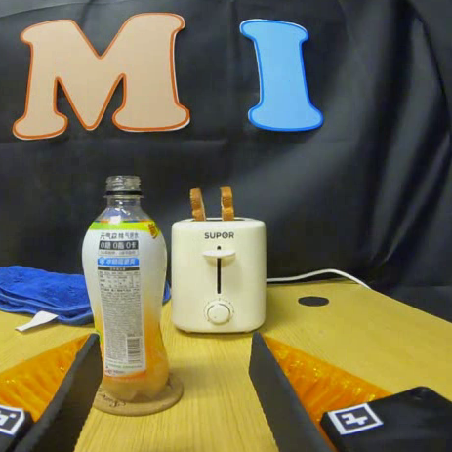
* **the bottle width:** 56 mm.
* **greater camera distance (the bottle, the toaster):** The toaster.
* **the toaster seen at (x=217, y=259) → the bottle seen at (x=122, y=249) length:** 199 mm.
